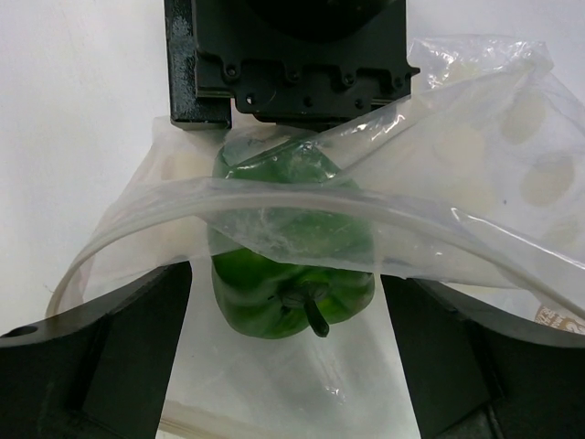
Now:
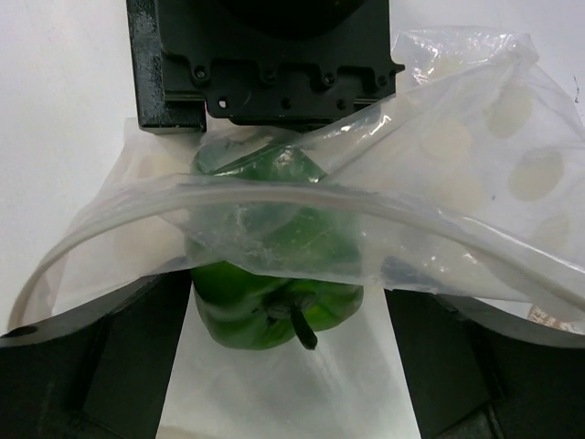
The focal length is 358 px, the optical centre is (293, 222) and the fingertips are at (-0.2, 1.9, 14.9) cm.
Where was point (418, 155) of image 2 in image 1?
[430, 158]
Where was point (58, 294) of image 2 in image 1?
[89, 280]
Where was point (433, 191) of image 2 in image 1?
[445, 193]
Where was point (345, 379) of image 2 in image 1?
[348, 378]
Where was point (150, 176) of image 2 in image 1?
[177, 175]
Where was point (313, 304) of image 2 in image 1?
[326, 295]
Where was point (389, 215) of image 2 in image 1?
[399, 222]
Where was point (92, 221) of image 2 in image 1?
[124, 221]
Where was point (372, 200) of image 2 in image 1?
[382, 207]
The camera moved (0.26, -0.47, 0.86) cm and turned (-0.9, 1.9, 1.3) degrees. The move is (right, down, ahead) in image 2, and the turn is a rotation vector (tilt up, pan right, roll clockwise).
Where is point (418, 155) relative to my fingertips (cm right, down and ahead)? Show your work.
Match in image 1: (430, 158)
Lens distortion: small
With the camera's turn undone = (430, 158) rotated by (0.9, -1.9, -1.3) degrees = (415, 150)
Disparity in y = 150 − 155 = -5 px, too small to triangulate
Depth by eye ≈ 21.7 cm
Right of the camera = (x − centre x) × depth ÷ focal length = (418 − 293) × 21.7 ÷ 358 = 7.6 cm
Down from the camera = (y − centre y) × depth ÷ focal length = (155 − 222) × 21.7 ÷ 358 = -4.1 cm
Offset = (right, down, depth) − fingertips = (7.6, -4.1, 21.7) − (-0.2, 1.9, 14.9) = (7.8, -6.0, 6.8) cm
Would the fingertips close on that exact spot? no
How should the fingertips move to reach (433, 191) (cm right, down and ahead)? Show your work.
Match in image 1: (445, 193)
Lens distortion: small
With the camera's turn undone = (445, 193) rotated by (0.9, -1.9, -1.3) degrees = (431, 184)
Disparity in y = 184 − 191 = -7 px, too small to triangulate
Depth by eye ≈ 21.0 cm
Right of the camera = (x − centre x) × depth ÷ focal length = (433 − 293) × 21.0 ÷ 358 = 8.2 cm
Down from the camera = (y − centre y) × depth ÷ focal length = (191 − 222) × 21.0 ÷ 358 = -1.8 cm
Offset = (right, down, depth) − fingertips = (8.2, -1.8, 21.0) − (-0.2, 1.9, 14.9) = (8.4, -3.7, 6.1) cm
Would the fingertips close on that exact spot? no
